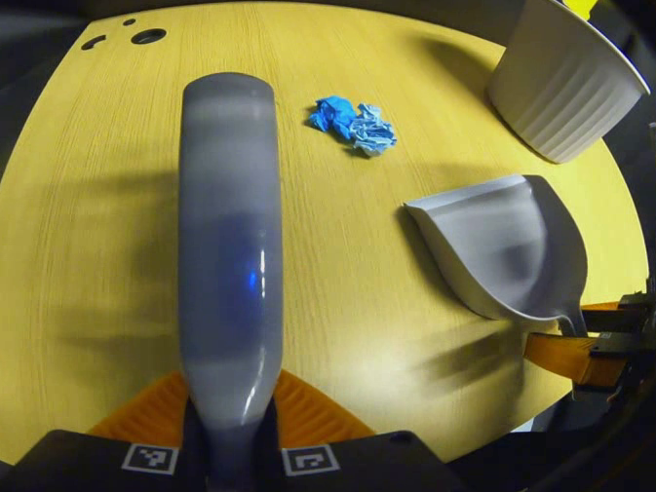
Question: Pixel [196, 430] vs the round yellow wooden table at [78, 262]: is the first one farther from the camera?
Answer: No

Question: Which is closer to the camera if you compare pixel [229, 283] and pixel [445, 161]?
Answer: Pixel [229, 283]

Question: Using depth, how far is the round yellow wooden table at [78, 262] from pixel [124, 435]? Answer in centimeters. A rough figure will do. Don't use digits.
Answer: Nineteen centimetres

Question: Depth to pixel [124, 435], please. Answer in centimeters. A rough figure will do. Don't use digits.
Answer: Six centimetres

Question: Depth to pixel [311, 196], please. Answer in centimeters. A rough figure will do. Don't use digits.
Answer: Twenty-six centimetres

